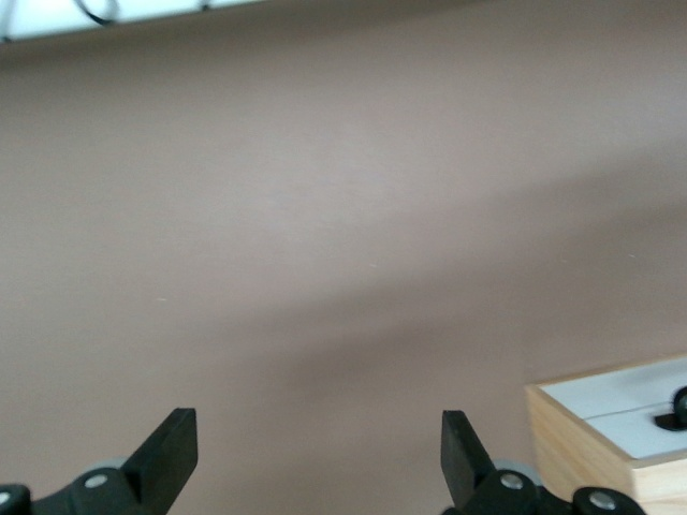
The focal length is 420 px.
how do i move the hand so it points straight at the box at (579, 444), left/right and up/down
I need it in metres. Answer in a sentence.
Move the gripper 0.264 meters right and 0.163 meters down.
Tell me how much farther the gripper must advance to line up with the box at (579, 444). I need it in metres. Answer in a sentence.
It's 0.275 meters.
